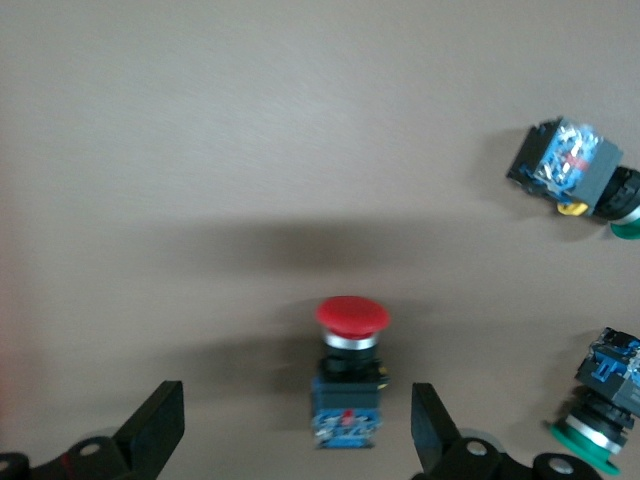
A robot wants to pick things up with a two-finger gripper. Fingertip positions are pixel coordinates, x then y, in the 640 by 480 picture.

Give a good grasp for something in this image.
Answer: [[293, 369], [401, 371]]

